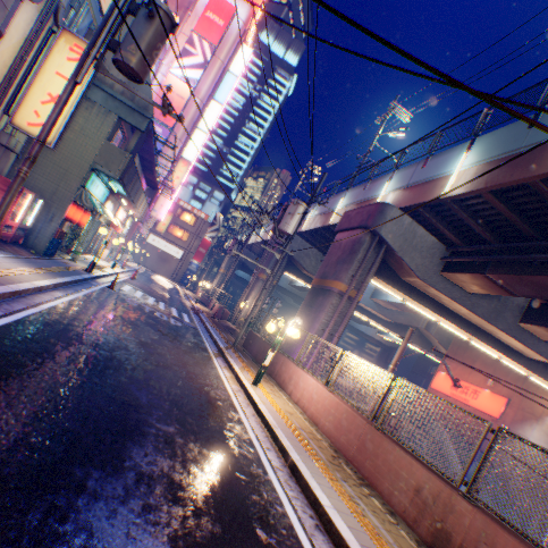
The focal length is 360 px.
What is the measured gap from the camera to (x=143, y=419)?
5332 mm

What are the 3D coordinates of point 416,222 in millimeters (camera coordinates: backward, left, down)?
(-18547, -6912, -2423)

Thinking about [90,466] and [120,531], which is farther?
[90,466]

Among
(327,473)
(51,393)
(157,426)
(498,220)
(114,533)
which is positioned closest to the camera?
(114,533)

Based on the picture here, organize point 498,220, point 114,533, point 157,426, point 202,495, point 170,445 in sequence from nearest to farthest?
point 114,533 < point 202,495 < point 170,445 < point 157,426 < point 498,220

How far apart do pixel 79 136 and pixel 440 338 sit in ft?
110

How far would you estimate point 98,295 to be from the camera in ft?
43.3

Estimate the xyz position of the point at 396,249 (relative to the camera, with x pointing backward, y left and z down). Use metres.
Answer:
(-17.39, -5.59, -1.09)

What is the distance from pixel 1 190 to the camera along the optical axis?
1185 centimetres

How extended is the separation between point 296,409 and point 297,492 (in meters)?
5.28

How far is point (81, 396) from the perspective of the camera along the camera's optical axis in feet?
16.3

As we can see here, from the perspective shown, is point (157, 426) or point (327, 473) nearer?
point (157, 426)

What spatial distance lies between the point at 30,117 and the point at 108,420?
1037cm

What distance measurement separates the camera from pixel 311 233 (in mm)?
28343

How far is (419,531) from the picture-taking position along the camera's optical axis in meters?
5.94

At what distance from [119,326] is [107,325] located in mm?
651

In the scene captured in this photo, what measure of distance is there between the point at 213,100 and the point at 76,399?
3961cm

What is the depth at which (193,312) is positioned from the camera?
26193 mm

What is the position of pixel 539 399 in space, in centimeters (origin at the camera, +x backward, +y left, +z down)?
(-2420, -1691, 817)

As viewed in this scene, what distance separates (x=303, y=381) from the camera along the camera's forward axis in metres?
11.8

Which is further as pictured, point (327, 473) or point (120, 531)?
point (327, 473)

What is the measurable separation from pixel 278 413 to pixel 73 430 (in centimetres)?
600

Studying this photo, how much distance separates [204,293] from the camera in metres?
44.8
